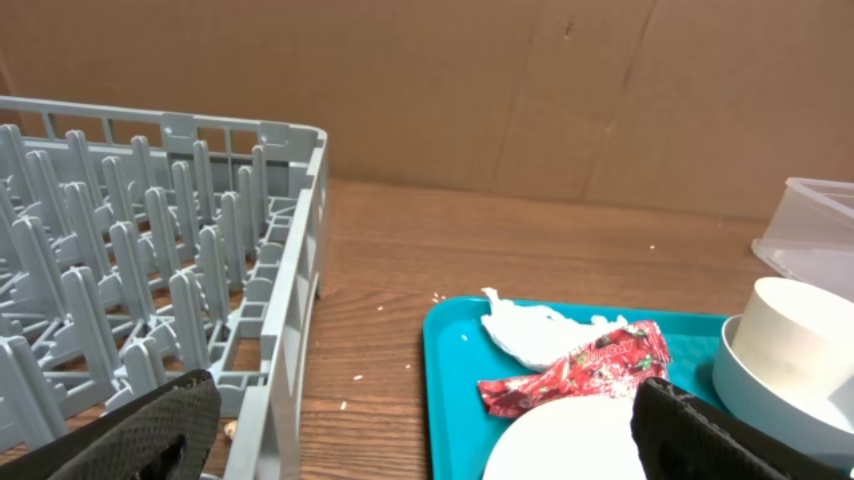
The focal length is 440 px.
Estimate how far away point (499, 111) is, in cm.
57.9
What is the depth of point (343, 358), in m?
0.325
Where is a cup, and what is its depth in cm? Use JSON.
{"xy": [793, 342], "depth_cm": 28.6}
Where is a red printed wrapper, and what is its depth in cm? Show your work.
Pixel: (615, 362)
Edges: (490, 413), (666, 347)
Size in pixels = sqrt((666 - 490)**2 + (413 - 347)**2) = 188 px
Real size ~ 13.4 cm
Distance = focal length * real size / size in pixels = 440 * 13.4 / 188 = 31.4 cm
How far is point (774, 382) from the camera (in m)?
0.299
